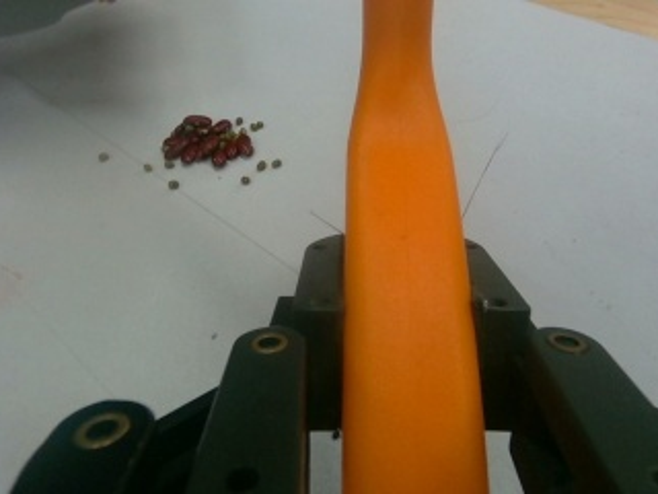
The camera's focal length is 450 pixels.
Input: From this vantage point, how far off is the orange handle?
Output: 3.5 in
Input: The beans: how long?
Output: 2.0 in
